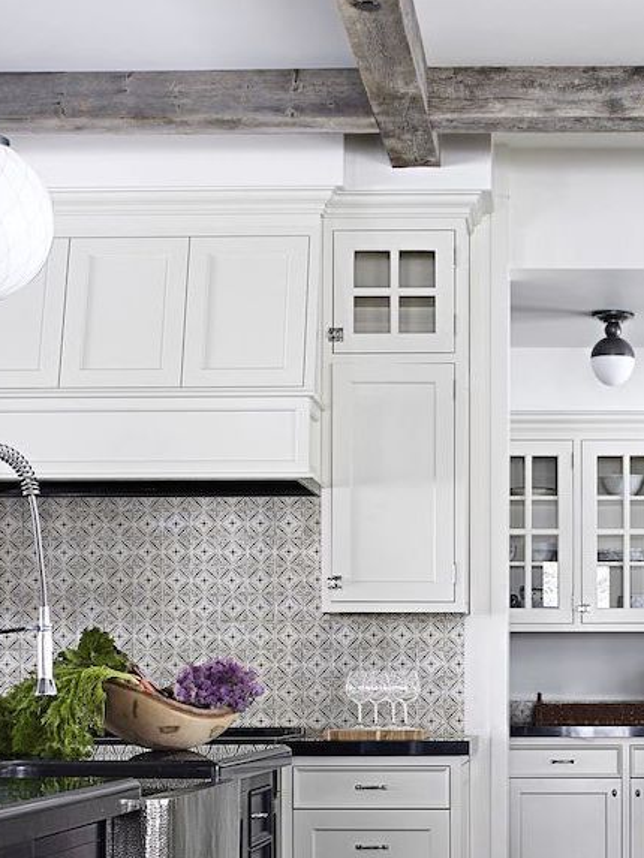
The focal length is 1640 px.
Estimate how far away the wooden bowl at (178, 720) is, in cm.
376.4
